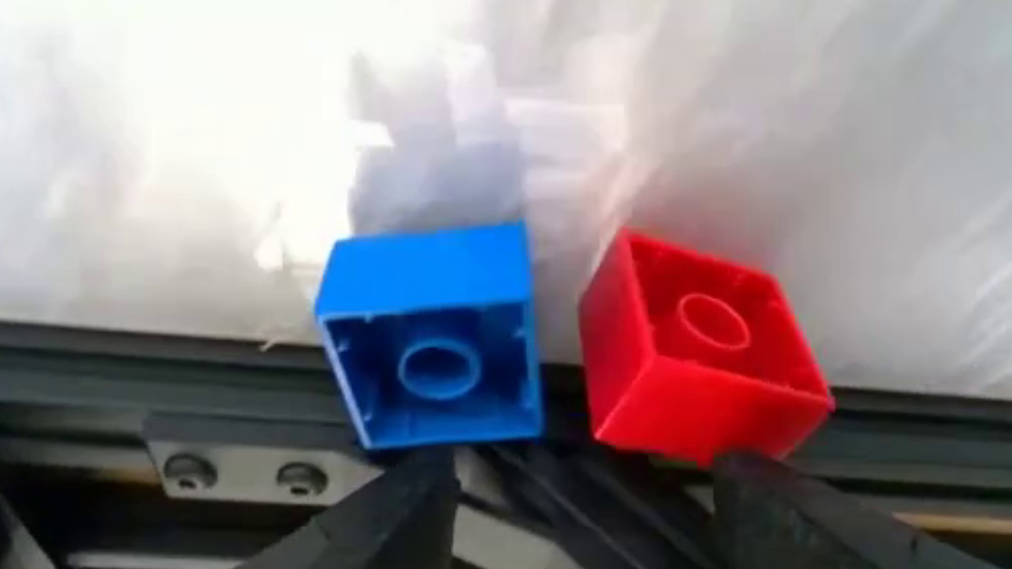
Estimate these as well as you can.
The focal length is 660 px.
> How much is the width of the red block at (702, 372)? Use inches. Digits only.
1.6
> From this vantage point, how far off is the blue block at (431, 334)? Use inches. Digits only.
3.6
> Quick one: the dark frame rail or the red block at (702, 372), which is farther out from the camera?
dark frame rail
